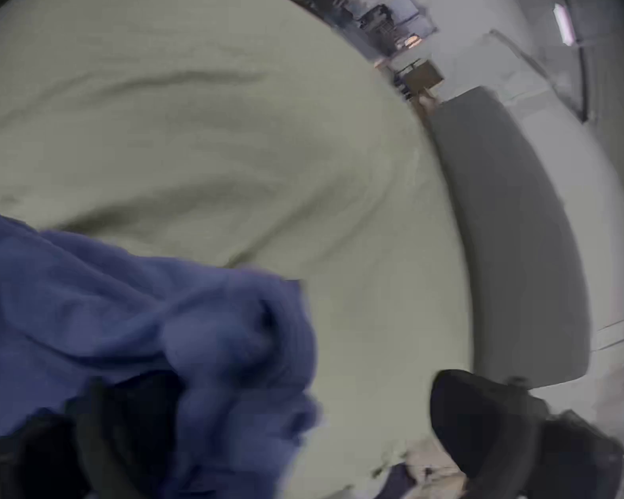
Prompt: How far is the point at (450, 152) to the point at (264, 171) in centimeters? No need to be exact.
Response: Around 111cm.

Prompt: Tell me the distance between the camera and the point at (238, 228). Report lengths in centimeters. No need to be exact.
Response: Around 19cm.

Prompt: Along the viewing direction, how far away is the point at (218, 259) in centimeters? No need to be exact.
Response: Around 17cm.

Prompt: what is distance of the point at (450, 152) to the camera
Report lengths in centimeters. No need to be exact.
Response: Around 94cm.

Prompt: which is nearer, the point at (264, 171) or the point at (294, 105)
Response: The point at (264, 171).

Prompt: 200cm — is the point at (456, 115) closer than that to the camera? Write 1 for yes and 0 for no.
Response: 1

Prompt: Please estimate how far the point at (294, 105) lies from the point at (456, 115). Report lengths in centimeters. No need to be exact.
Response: Around 118cm.

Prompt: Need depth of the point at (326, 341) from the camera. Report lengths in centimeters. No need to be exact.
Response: Around 23cm.

